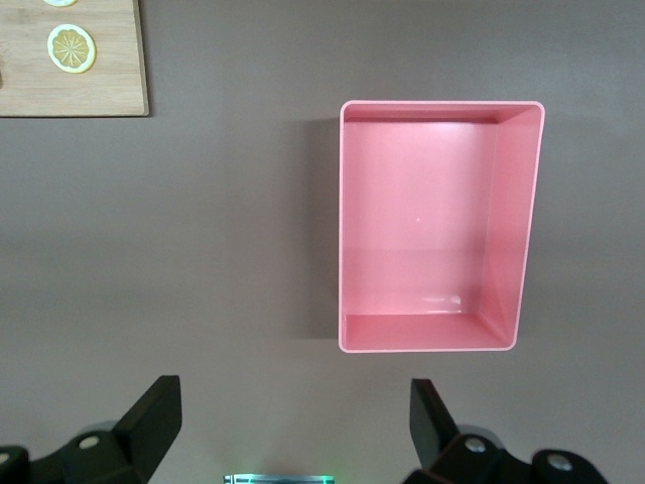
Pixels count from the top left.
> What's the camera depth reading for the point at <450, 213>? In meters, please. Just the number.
0.577
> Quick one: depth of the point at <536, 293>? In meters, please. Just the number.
0.609
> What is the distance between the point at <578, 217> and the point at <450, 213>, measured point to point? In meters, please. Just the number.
0.195
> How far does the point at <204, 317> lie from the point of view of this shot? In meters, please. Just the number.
0.611
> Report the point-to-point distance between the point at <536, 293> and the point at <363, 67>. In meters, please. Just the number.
0.433
